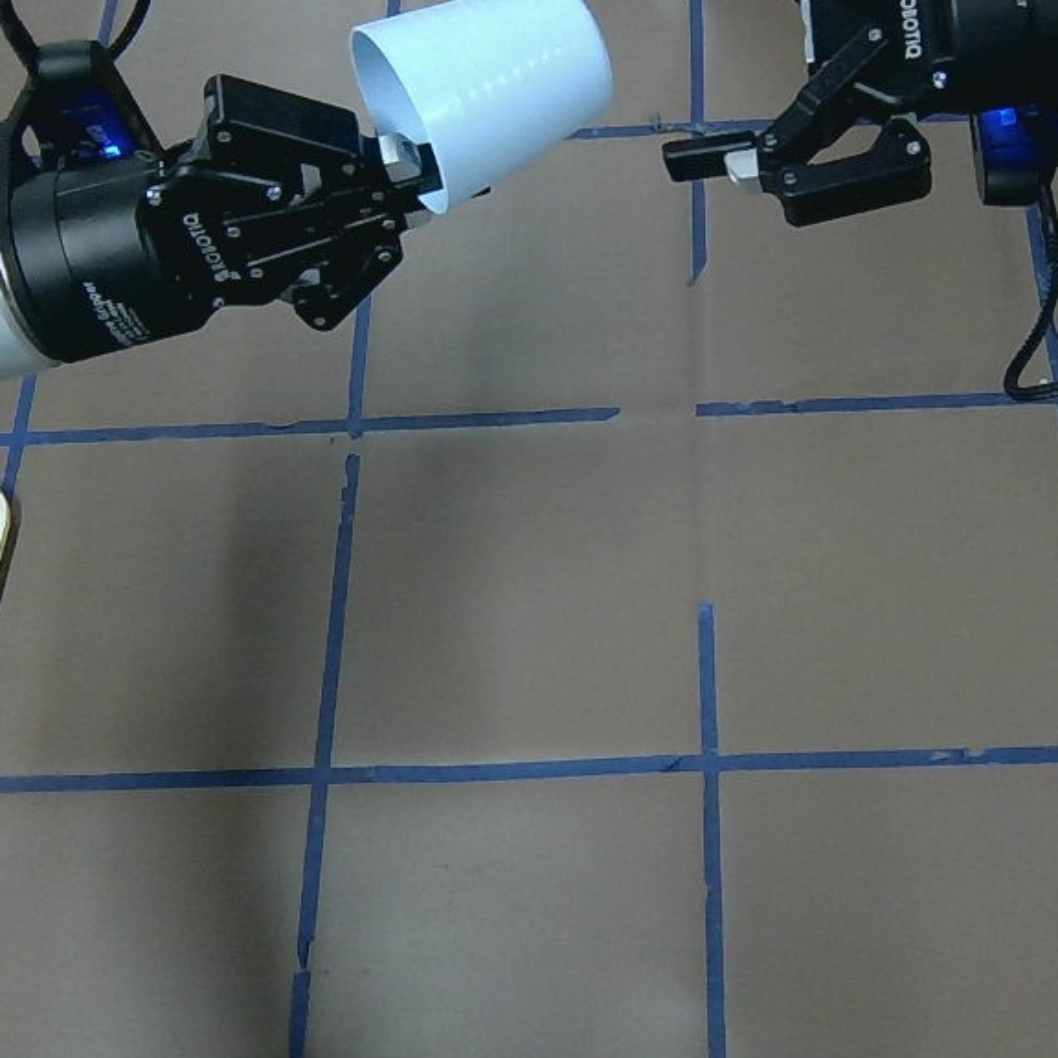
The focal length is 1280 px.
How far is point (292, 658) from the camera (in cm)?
82.9
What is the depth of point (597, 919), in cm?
75.0
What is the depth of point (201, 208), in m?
0.500
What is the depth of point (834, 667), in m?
0.804
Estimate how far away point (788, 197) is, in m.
0.498
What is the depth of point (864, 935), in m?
0.741
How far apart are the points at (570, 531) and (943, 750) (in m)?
0.276
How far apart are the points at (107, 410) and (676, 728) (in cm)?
46.4
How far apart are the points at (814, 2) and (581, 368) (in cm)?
42.4
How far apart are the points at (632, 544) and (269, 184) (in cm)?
40.4
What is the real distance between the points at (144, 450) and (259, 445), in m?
0.081
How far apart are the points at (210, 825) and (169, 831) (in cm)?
2.5
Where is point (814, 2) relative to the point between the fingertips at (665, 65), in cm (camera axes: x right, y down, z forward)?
6.0, -2.0, -1.9
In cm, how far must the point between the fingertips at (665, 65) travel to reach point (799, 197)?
9.0
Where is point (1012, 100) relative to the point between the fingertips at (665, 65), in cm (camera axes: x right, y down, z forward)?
13.7, 2.3, -3.2
